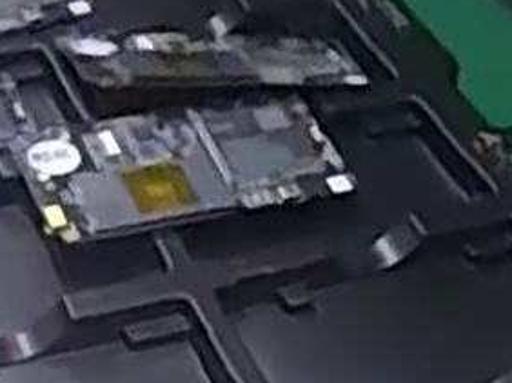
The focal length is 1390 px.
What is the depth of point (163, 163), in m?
0.547
